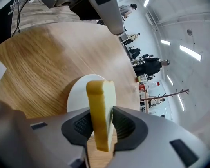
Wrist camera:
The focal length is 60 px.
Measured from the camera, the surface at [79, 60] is 14 centimetres away.
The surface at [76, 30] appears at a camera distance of 14 centimetres.
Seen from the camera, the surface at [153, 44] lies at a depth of 333 centimetres.
